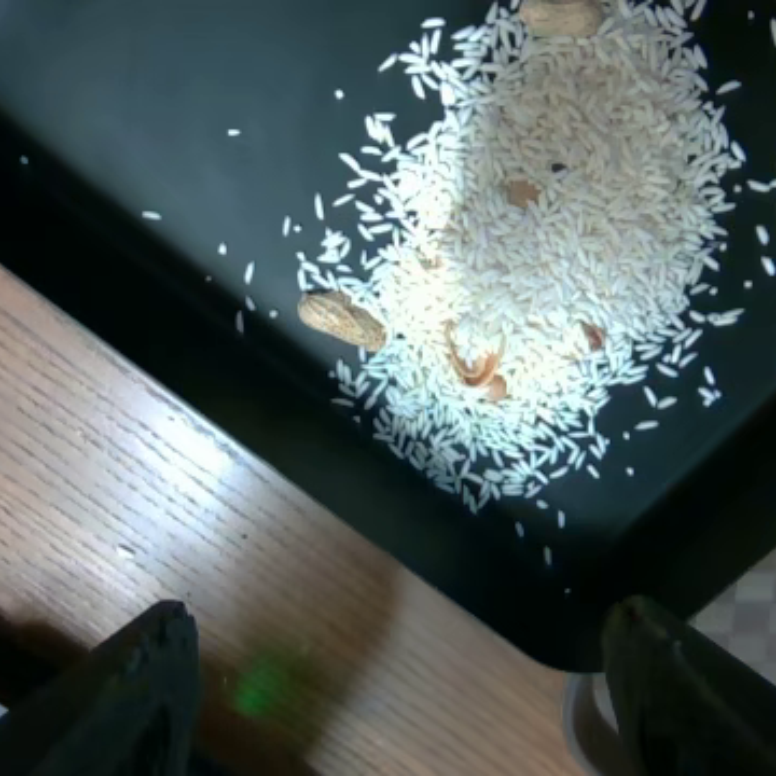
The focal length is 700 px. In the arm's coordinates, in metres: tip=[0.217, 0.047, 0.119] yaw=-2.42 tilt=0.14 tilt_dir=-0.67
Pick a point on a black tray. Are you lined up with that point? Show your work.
Black tray: pixel (100, 89)
Spot straight below the gripper: (404, 370)
Gap right in the image ≈ -0.086 m
Gap up in the image ≈ 0.081 m
Image right, in the arm's axes = (cos(yaw), sin(yaw)) = (cos(-2.42), sin(-2.42)) = (-0.751, -0.661)
Image up, in the arm's axes = (-sin(yaw), cos(yaw)) = (0.661, -0.751)
Move = gap right × image right + gap up × image up = -0.086 × (-0.751, -0.661) + 0.081 × (0.661, -0.751) = (0.118, -0.004) m
Goal = tip + move = (0.217, 0.047) + (0.118, -0.004) = (0.335, 0.043) m
Distance to move = √(0.118² + (-0.004)²) = 0.118 m
Lined up (within 0.02 m)? 0.118 ≥ 0.02, so no
